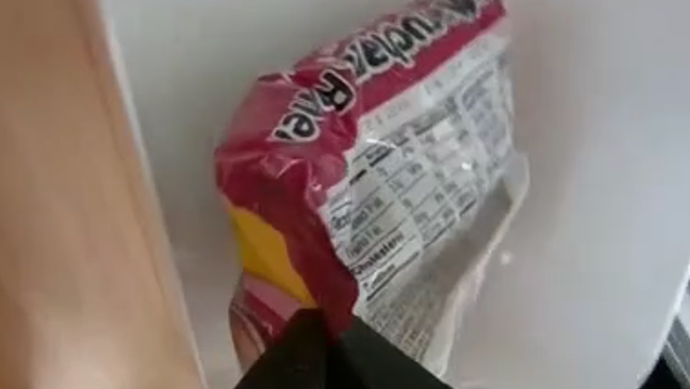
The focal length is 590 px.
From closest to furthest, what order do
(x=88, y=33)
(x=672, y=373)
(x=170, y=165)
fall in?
(x=88, y=33)
(x=170, y=165)
(x=672, y=373)

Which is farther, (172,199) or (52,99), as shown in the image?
(172,199)

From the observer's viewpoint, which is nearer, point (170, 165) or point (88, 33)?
point (88, 33)

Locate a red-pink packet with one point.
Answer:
(376, 167)

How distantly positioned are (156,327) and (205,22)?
106 mm

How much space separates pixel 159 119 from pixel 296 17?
51mm

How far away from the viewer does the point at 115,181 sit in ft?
0.556

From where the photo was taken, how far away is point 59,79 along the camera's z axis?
14.8 cm

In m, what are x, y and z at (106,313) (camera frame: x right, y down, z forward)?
(-0.079, 0.039, 0.187)

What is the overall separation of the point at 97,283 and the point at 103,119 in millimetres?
55

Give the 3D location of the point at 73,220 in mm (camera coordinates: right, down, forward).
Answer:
(-81, 7, 166)

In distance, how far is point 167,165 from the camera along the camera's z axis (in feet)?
0.577

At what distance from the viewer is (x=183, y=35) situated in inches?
6.42

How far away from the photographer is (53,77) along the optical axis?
14.8 cm

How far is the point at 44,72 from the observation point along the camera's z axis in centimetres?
14.5

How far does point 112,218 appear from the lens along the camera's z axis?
0.570 ft

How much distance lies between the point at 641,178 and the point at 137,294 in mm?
162

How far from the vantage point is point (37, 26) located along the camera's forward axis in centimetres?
14.0
